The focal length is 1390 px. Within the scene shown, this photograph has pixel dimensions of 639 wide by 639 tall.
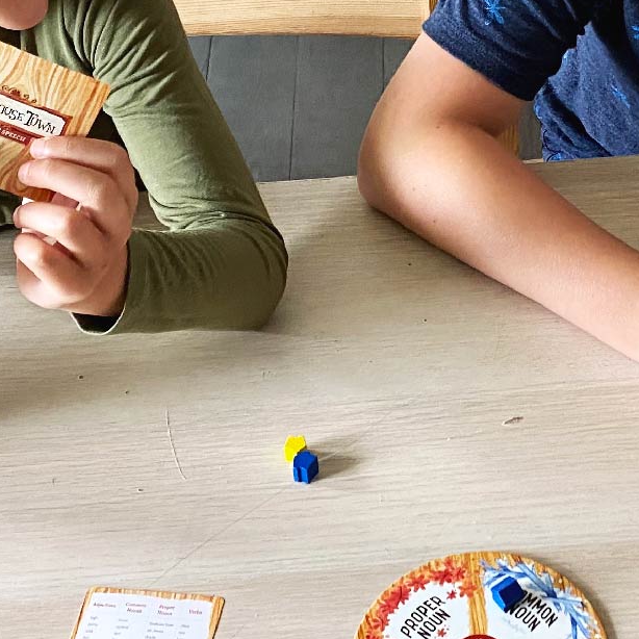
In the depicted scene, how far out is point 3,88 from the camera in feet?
2.79

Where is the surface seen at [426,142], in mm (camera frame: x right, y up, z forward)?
(83, 139, 1082)

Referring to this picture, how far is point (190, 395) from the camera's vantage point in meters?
0.98

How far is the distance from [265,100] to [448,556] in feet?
6.17

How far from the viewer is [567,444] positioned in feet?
2.99

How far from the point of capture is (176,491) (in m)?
0.91

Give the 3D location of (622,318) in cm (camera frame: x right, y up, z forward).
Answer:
(21, 0, 96)

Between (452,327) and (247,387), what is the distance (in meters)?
0.15

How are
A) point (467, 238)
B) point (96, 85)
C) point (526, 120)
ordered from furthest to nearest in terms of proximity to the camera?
1. point (526, 120)
2. point (467, 238)
3. point (96, 85)

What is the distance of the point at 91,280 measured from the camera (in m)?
0.94

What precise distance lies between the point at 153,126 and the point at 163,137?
13 mm

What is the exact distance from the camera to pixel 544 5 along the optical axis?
1.14 metres

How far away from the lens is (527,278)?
39.4 inches

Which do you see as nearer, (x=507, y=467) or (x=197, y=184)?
(x=507, y=467)

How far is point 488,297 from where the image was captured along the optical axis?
1.02 meters

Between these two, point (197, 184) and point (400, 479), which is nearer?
point (400, 479)

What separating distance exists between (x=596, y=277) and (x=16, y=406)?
413 millimetres

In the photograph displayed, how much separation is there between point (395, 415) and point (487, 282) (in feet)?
0.50

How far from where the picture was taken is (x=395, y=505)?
886mm

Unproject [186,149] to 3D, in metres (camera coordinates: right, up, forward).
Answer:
(-0.10, 0.14, 1.11)

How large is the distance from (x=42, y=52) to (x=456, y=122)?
1.12 feet

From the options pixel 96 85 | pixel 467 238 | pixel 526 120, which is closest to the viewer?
pixel 96 85

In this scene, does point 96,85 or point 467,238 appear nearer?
point 96,85
